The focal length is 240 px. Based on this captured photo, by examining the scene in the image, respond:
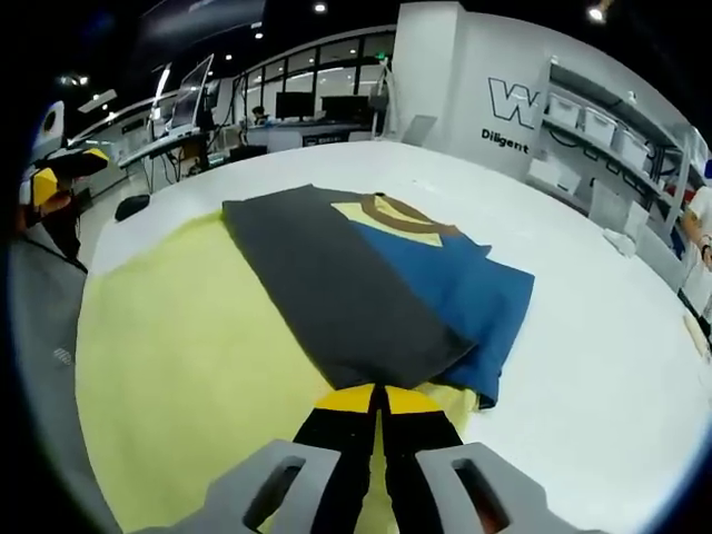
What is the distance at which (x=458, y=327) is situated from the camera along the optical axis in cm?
15.3

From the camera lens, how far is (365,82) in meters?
2.67

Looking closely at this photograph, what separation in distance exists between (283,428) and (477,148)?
2.73m

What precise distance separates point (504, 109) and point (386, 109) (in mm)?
1268

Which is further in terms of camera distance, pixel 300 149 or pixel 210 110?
pixel 210 110

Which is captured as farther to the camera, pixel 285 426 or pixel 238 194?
pixel 238 194

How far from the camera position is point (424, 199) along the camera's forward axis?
36.2 centimetres

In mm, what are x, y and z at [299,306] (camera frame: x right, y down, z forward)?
(-49, 20, 161)

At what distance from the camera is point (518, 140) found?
172.9 centimetres

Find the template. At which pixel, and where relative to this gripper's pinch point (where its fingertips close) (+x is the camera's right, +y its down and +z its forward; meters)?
(339, 284), offset (-0.034, -0.051, 0.052)

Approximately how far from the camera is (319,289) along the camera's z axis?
0.17 meters

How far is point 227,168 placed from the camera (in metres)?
0.49

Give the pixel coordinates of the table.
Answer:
(590, 367)

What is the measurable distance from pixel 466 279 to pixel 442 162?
640 millimetres

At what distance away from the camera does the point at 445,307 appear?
6.64 inches

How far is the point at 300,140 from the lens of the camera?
1800 mm

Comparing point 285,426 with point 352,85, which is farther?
point 352,85

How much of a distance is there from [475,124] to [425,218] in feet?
8.19

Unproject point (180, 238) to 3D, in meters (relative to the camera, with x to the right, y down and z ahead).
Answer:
(-0.233, -0.050, 0.219)
